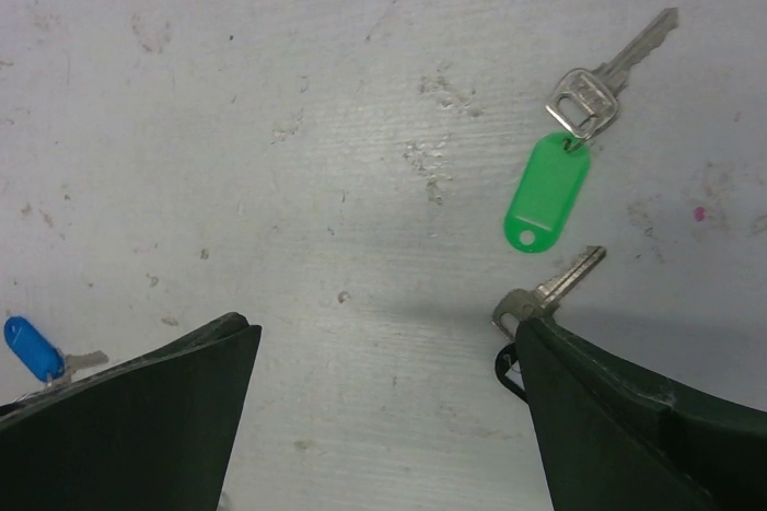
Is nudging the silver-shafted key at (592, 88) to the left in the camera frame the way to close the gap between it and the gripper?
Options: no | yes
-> yes
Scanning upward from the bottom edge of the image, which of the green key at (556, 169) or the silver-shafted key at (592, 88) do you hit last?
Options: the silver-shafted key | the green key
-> the silver-shafted key
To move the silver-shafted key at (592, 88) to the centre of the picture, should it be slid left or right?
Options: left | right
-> left
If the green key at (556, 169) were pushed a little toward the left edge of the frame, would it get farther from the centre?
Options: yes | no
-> no
